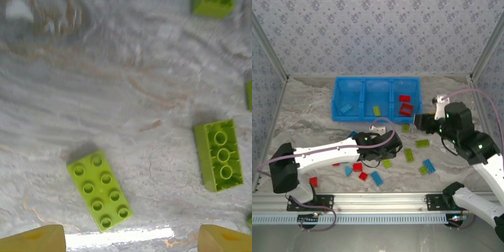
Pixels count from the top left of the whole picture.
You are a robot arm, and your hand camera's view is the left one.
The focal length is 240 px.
The real-world width of the lime lego at pixel (100, 190) is close to 3.1 cm.
From one end to the other, the lime lego at pixel (100, 190) is roughly 6.3 cm.
In this image, the depth of the lime lego at pixel (100, 190) is roughly 19.7 cm.
